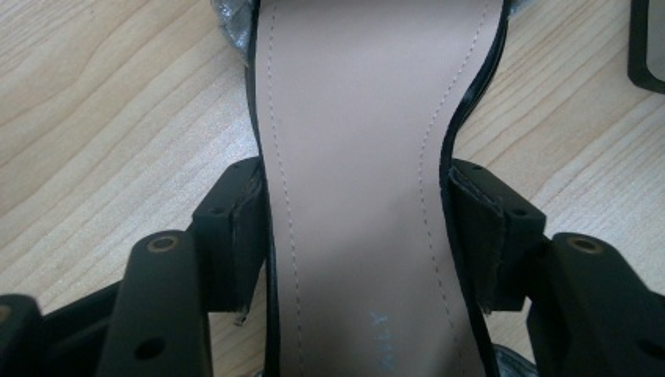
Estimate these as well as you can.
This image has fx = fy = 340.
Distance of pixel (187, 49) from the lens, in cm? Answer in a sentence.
The depth of pixel (187, 49) is 11.9 centimeters.
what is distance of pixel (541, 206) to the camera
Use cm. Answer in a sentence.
The camera is separated from pixel (541, 206) by 12.0 centimeters.
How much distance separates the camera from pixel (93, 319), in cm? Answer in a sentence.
Measured from the camera, pixel (93, 319) is 6.6 centimeters away.
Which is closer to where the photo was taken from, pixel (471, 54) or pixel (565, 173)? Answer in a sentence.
The nearer to the camera, of pixel (471, 54) and pixel (565, 173), is pixel (471, 54).
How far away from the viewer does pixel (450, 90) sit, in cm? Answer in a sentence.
Relative to the camera, pixel (450, 90) sits at a depth of 9.3 centimeters.
